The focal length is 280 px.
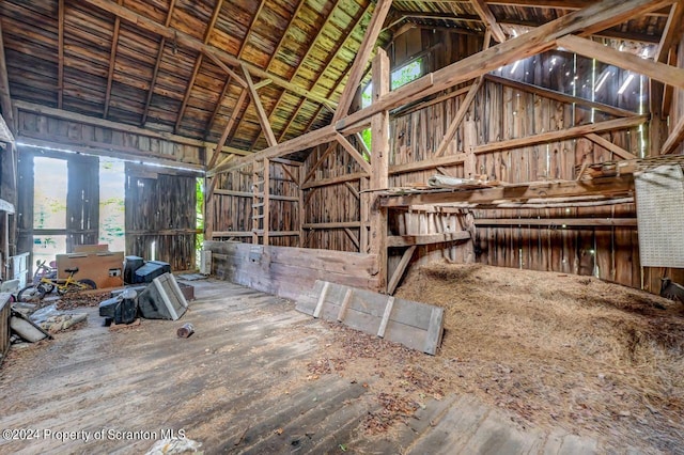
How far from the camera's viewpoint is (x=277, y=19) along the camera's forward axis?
6164mm

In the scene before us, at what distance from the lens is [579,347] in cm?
278

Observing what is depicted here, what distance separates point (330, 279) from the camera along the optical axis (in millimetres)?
4430

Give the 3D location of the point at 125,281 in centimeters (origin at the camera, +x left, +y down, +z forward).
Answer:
(482, 120, 613)

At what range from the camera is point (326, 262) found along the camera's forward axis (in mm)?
4523

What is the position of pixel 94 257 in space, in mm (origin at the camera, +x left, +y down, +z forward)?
(4872, 600, 5418)

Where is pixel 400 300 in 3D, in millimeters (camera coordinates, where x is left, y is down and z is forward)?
(-715, 899, 3377)

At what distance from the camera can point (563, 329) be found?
3.03m

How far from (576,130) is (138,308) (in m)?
7.87

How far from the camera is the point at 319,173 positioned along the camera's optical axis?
9.71 metres

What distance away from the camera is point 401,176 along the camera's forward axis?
25.1 feet

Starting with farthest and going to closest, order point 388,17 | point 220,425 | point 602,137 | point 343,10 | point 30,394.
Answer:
1. point 388,17
2. point 343,10
3. point 602,137
4. point 30,394
5. point 220,425

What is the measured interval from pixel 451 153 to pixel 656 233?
16.2 feet

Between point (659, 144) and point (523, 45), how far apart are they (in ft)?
11.3

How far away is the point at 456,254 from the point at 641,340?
140 inches

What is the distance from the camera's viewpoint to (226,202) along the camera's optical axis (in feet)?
28.8

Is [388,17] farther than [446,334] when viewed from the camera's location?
Yes

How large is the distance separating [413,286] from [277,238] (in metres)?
6.29

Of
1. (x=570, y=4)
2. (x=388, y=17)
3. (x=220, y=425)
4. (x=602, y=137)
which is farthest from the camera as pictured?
(x=388, y=17)

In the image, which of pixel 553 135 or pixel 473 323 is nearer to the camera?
pixel 473 323

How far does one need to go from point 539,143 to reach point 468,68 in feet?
11.0

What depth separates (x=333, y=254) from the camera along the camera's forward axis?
175 inches
